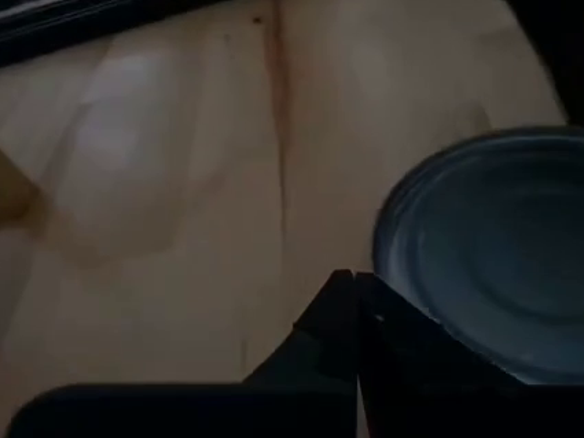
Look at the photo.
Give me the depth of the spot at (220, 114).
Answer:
24.9 cm
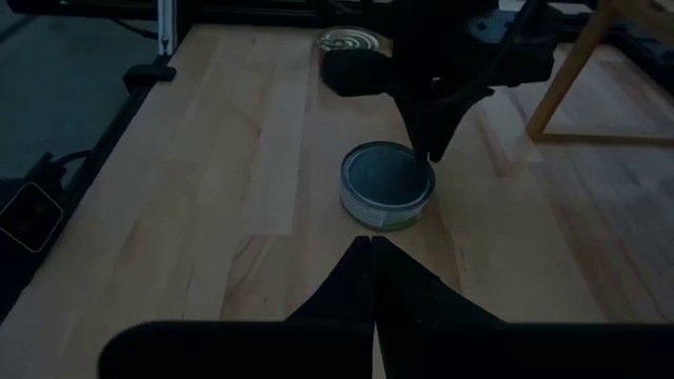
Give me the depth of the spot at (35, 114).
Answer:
38.7 cm
